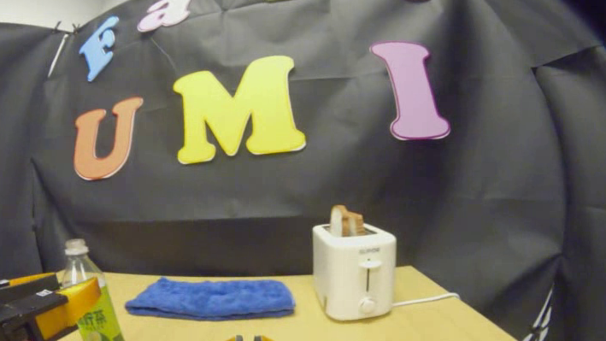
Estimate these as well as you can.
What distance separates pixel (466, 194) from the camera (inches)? Approximately 24.2 in
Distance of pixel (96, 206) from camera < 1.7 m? Yes
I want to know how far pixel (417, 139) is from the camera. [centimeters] Approximately 64.0 cm
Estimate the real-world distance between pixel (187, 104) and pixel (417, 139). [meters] Approximately 0.641 m
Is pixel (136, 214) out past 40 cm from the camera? Yes
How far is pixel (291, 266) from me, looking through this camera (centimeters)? Approximately 66.6 cm
